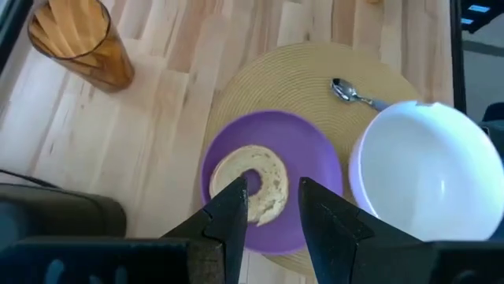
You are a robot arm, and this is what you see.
The bagel at (253, 157): how far in front of the fingers, along the direction the hand points? Reply in plain English.
=> In the pointing direction, the distance still to close between the jaws and the bagel at (253, 157) is 23.1 cm.
Can you confirm the bagel at (253, 157) lies to the right of the end effector? Return a boolean.
=> false
